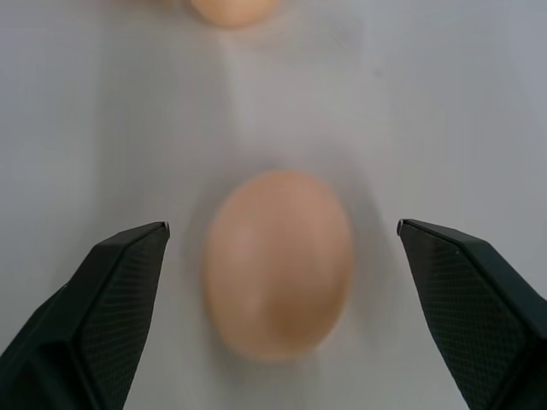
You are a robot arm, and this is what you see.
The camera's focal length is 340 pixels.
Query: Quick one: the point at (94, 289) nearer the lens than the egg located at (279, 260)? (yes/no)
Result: Yes.
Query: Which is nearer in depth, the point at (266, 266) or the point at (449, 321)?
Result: point at (449, 321)
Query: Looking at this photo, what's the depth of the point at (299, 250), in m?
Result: 0.106
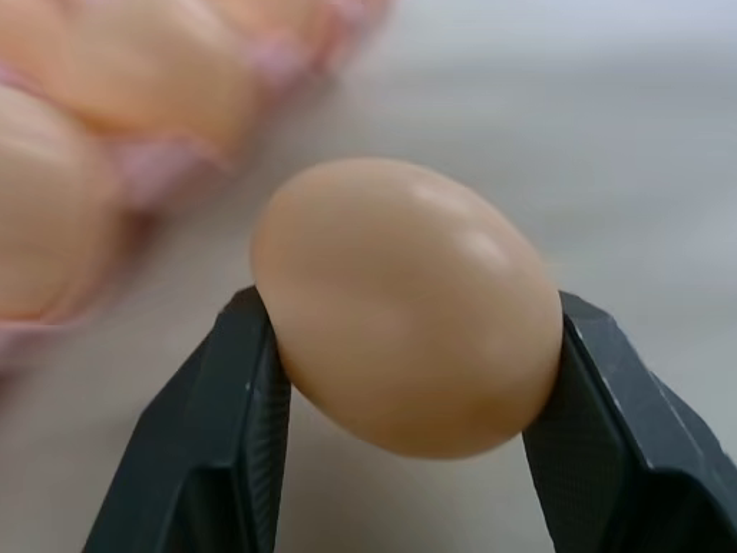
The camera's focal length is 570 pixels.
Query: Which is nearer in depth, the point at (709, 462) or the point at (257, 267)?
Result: point at (709, 462)
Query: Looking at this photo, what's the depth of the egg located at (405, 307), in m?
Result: 0.071
